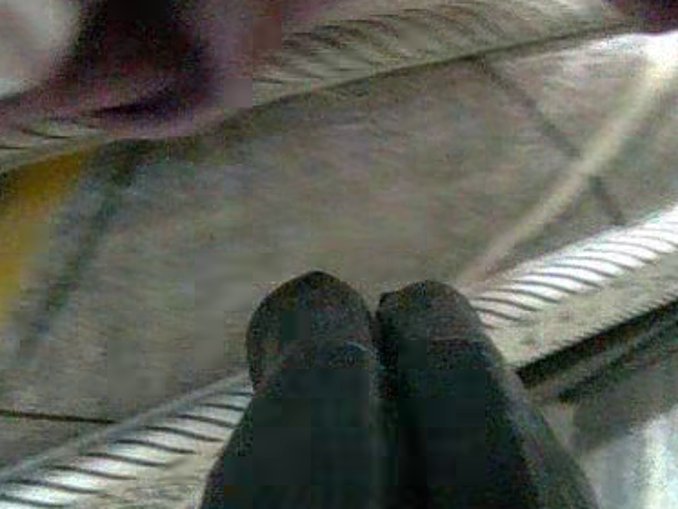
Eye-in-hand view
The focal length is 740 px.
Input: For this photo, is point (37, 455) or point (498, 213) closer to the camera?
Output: Point (37, 455)
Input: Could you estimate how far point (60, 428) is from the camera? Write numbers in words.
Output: Thirteen centimetres
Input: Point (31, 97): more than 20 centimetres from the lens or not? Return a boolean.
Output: False
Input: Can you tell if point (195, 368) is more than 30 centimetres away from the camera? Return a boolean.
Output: False
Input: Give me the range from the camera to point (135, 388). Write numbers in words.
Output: Fourteen centimetres
